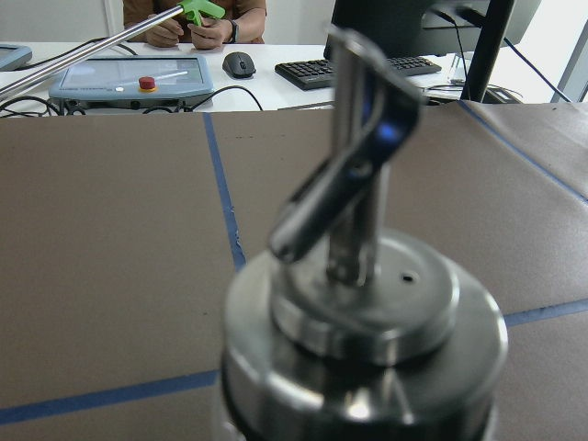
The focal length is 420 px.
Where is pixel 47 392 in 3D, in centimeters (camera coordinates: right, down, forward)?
(-14.6, 10.3, 25.0)

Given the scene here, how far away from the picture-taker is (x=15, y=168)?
16.94 inches

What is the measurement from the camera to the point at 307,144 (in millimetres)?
533

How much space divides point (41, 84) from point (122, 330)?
0.739 meters

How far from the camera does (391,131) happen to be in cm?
11.9

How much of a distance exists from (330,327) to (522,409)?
0.712 feet

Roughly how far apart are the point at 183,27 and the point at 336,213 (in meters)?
1.175

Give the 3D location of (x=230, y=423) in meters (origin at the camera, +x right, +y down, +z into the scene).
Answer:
(-0.022, 0.071, 0.147)

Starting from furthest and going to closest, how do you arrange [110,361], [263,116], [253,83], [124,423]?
1. [253,83]
2. [263,116]
3. [110,361]
4. [124,423]

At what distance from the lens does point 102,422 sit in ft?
0.787

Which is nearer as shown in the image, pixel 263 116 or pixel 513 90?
pixel 263 116

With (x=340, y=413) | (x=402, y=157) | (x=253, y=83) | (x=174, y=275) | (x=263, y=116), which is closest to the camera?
(x=340, y=413)

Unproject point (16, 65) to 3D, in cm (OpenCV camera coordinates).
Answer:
(-58.1, -32.0, 88.0)

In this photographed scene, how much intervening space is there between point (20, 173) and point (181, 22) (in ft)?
2.797

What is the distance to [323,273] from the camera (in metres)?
0.143

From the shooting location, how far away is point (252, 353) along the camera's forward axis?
13.3 centimetres

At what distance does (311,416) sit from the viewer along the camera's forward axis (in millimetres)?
120

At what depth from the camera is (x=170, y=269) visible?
1.115 ft

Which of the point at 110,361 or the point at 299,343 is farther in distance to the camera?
the point at 110,361

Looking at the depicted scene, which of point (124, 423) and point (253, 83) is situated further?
point (253, 83)

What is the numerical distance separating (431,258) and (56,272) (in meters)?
0.291

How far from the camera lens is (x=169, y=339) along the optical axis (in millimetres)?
287

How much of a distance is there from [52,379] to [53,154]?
0.935 ft
